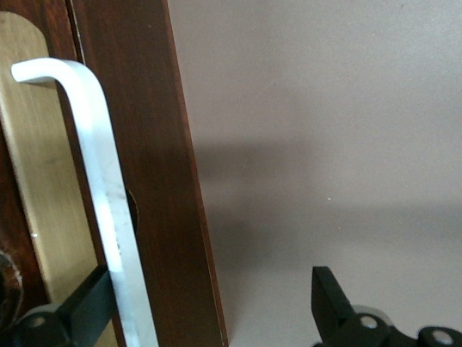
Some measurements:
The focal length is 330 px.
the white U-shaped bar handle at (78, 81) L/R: left
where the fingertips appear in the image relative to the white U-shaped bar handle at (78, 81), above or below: below
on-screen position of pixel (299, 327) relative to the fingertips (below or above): below
